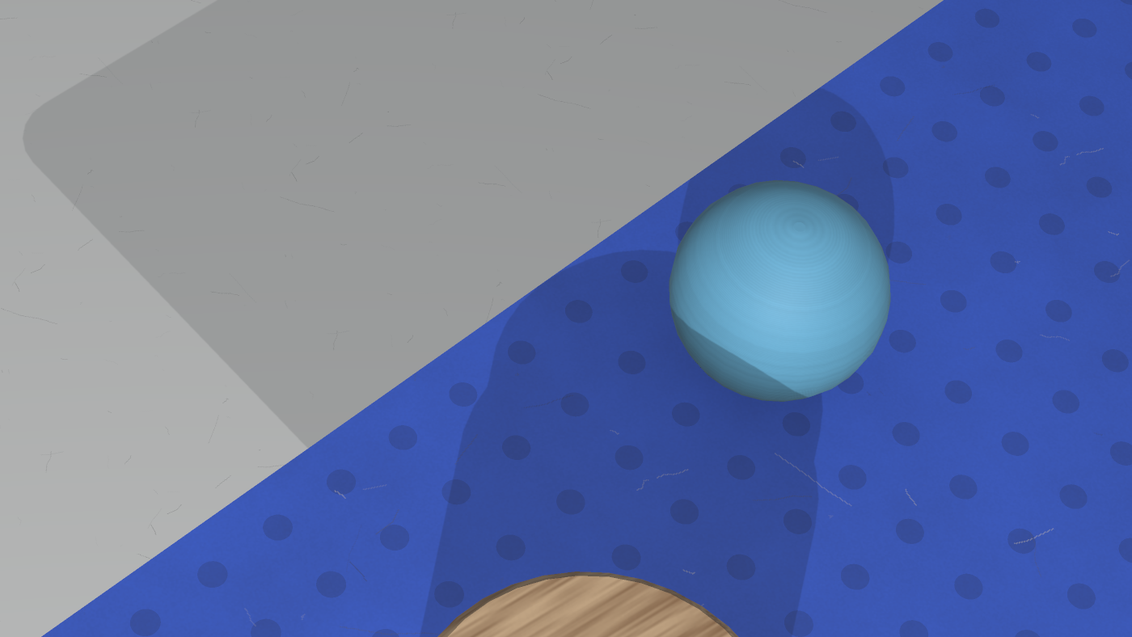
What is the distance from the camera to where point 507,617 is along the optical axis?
0.520m

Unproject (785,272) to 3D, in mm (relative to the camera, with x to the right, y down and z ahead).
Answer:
(54, -11, 653)

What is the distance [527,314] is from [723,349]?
2.53 inches

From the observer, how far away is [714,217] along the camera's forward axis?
0.669m

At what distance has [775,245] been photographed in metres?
0.655

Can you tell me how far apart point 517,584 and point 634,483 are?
0.509 feet

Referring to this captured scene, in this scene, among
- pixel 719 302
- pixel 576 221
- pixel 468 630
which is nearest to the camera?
pixel 468 630

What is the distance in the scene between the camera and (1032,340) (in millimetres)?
716

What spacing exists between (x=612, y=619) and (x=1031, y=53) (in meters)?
0.312

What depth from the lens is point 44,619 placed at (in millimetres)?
1389

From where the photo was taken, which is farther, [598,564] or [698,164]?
[698,164]

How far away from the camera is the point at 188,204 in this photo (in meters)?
1.545

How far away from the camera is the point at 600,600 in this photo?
52.4cm

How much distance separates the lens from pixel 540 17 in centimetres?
165.2

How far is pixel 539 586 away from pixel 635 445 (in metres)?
0.162

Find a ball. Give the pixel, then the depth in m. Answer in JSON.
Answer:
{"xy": [779, 290], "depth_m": 0.653}

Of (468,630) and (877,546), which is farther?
(877,546)

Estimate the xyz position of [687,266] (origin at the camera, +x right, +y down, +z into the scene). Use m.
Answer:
(0.031, -0.013, 0.668)
